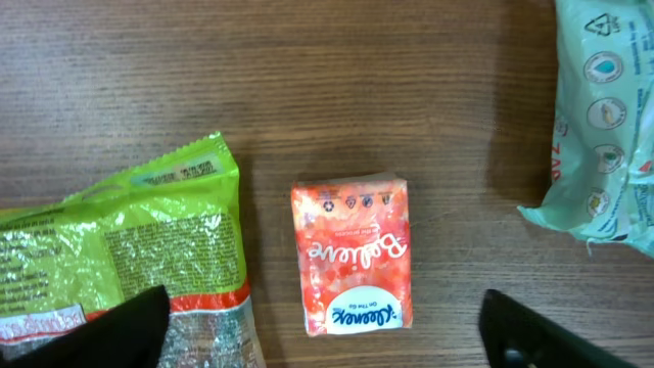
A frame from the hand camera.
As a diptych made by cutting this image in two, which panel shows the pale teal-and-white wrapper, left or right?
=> right
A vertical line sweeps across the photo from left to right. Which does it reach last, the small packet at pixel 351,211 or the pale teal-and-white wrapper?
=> the pale teal-and-white wrapper
